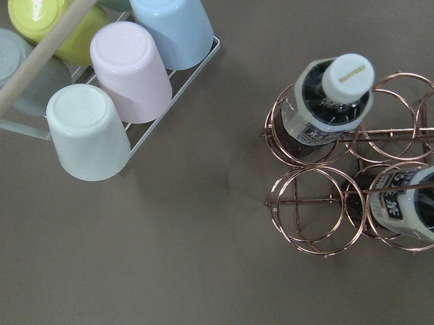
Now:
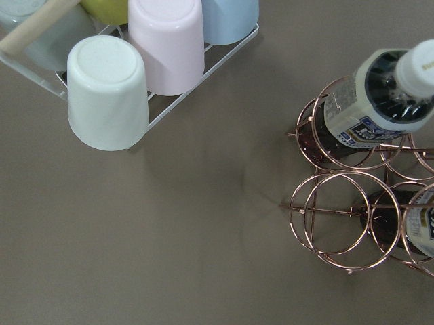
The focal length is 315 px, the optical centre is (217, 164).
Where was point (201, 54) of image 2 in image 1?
[164, 83]
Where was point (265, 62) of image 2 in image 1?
[231, 72]
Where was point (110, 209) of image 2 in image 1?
[112, 229]
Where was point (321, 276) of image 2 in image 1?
[312, 261]
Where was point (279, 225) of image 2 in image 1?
[267, 220]
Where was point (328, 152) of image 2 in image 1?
[296, 149]
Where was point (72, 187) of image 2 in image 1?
[75, 215]
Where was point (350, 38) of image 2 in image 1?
[306, 36]
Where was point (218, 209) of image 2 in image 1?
[208, 214]
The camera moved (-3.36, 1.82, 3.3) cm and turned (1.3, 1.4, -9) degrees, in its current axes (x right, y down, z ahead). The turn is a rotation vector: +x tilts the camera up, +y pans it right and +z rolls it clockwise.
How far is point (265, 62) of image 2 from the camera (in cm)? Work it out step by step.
Same point in image 1: (231, 72)
Lens distortion: small
Corrected for the turn = (231, 72) rotated by (-1.3, -1.4, 9) degrees = (237, 82)
Parallax in x = 237 − 265 = -28 px
Pixels from centre = 237 − 217 = 20 px
Depth = (focal length × move right − pixels from centre × move ahead) ÷ parallax = (315 × (-3.36) − 20 × 3.3) ÷ (-28) = (-1058.4 − 66) ÷ (-28) = -1124.4 ÷ (-28) = 40.2 cm
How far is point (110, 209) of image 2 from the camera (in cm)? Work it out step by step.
Same point in image 1: (112, 229)
Lens distortion: small
Corrected for the turn = (112, 229) rotated by (-1.3, -1.4, 9) degrees = (93, 219)
Parallax in x = 93 − 110 = -17 px
Pixels from centre = 93 − 217 = -124 px
Depth = (focal length × move right − pixels from centre × move ahead) ÷ parallax = (315 × (-3.36) − (-124) × 3.3) ÷ (-17) = (-1058.4 − (-409.2)) ÷ (-17) = -649.2 ÷ (-17) = 38.2 cm
